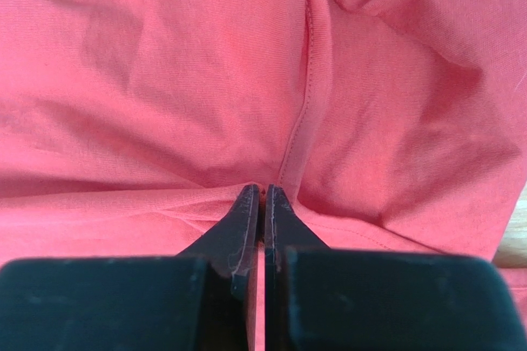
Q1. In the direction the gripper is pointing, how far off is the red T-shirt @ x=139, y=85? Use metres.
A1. 0.049 metres

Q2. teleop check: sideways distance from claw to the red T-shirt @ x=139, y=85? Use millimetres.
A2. left by 58 millimetres

